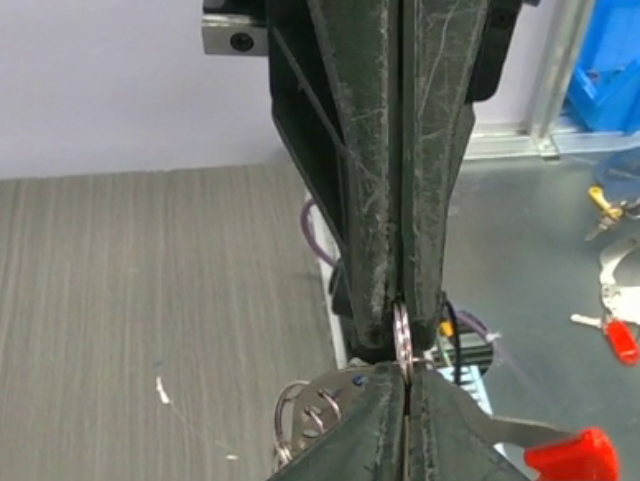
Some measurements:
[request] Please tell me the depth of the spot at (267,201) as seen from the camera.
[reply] About 78.6 centimetres
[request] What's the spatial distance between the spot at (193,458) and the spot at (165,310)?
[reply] About 15.6 centimetres
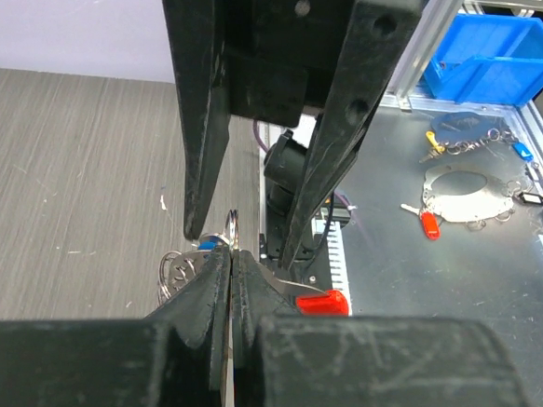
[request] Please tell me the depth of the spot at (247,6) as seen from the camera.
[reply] About 16.9 centimetres
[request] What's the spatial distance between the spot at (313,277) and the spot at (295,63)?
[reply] About 44.5 centimetres
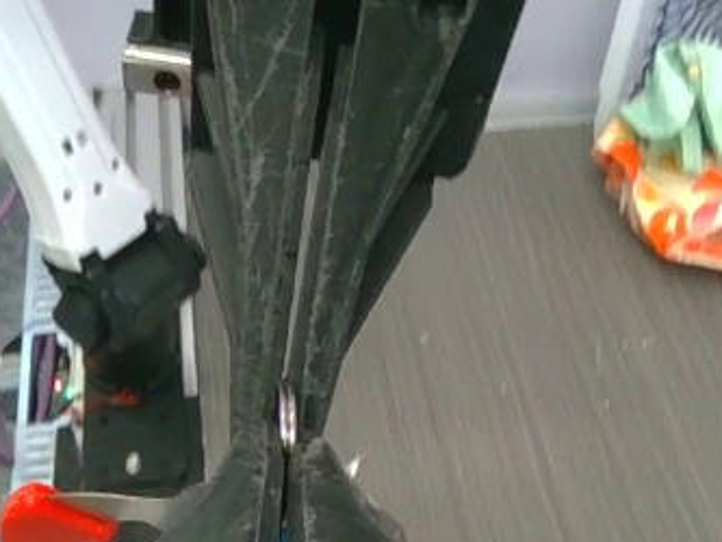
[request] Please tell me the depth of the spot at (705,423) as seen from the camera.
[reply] About 66.3 centimetres
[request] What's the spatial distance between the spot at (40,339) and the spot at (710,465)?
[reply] About 48.3 centimetres
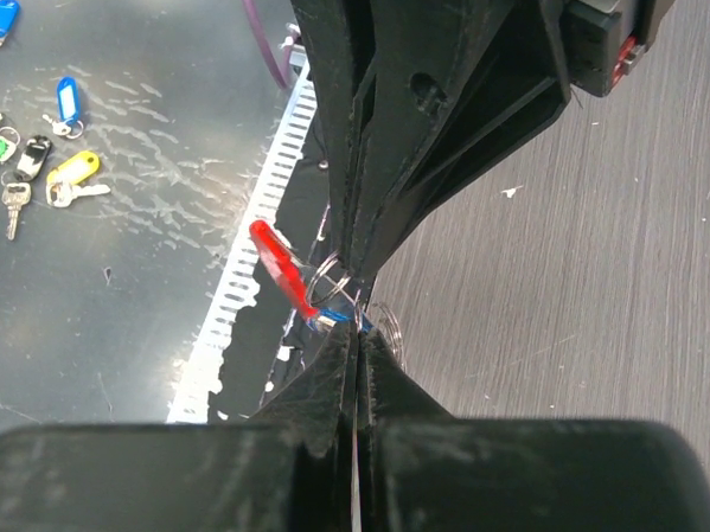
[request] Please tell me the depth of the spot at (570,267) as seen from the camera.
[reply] About 45.9 centimetres
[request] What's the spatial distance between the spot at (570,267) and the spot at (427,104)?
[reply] About 40.6 centimetres
